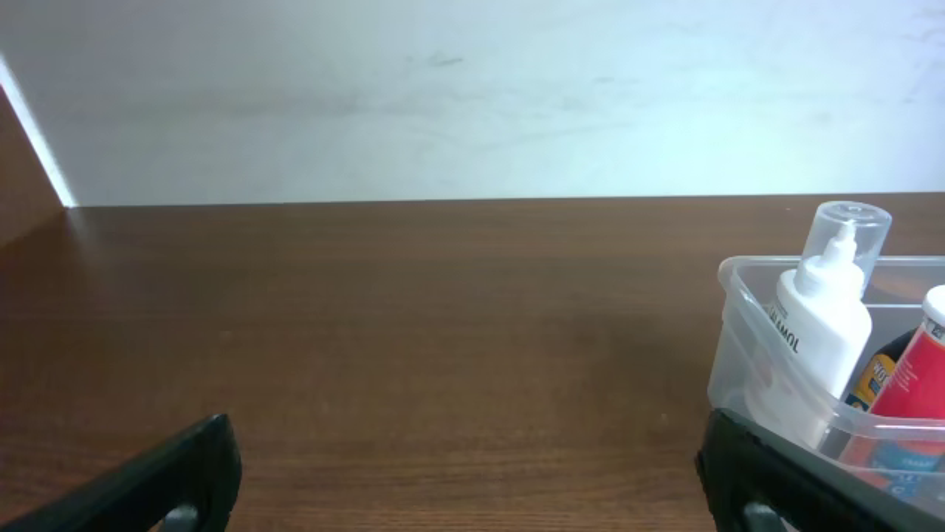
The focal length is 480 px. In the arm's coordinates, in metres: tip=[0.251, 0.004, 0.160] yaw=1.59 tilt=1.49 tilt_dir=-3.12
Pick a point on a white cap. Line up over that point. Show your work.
White cap: at (829, 275)
Spot straight below the gripper: below the image
Offset right in the image ≈ 0.182 m
Offset up in the image ≈ 0.146 m
Image right, in the arm's axes = (cos(yaw), sin(yaw)) = (cos(1.59), sin(1.59)) = (-0.019, 1.000)
Image up, in the arm's axes = (-sin(yaw), cos(yaw)) = (-1.000, -0.019)
Move = offset right * image right + offset up * image up = 0.182 * (-0.019, 1.000) + 0.146 * (-1.000, -0.019) = (-0.149, 0.179) m
Target = tip + move = (0.251, 0.004) + (-0.149, 0.179) = (0.102, 0.183) m
Distance to move = sqrt((-0.149)^2 + 0.179^2) = 0.233 m
Lined up already (within 0.02 m)? 0.233 >= 0.02, so no
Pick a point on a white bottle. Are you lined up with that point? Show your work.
White bottle: at (818, 311)
Spot straight below the gripper: below the image
Offset right in the image ≈ 0.179 m
Offset up in the image ≈ 0.139 m
Image right, in the arm's axes = (cos(yaw), sin(yaw)) = (cos(1.59), sin(1.59)) = (-0.019, 1.000)
Image up, in the arm's axes = (-sin(yaw), cos(yaw)) = (-1.000, -0.019)
Move = offset right * image right + offset up * image up = 0.179 * (-0.019, 1.000) + 0.139 * (-1.000, -0.019) = (-0.142, 0.176) m
Target = tip + move = (0.251, 0.004) + (-0.142, 0.176) = (0.109, 0.180) m
Distance to move = sqrt((-0.142)^2 + 0.176^2) = 0.226 m
Lined up (within 0.02 m)? 0.226 >= 0.02, so no
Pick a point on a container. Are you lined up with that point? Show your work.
Container: at (753, 364)
Spot straight below the gripper: below the image
Offset right in the image ≈ 0.162 m
Offset up in the image ≈ 0.148 m
Image right, in the arm's axes = (cos(yaw), sin(yaw)) = (cos(1.59), sin(1.59)) = (-0.019, 1.000)
Image up, in the arm's axes = (-sin(yaw), cos(yaw)) = (-1.000, -0.019)
Move = offset right * image right + offset up * image up = 0.162 * (-0.019, 1.000) + 0.148 * (-1.000, -0.019) = (-0.151, 0.159) m
Target = tip + move = (0.251, 0.004) + (-0.151, 0.159) = (0.100, 0.163) m
Distance to move = sqrt((-0.151)^2 + 0.159^2) = 0.219 m
Lined up (within 0.02 m)? 0.219 >= 0.02, so no
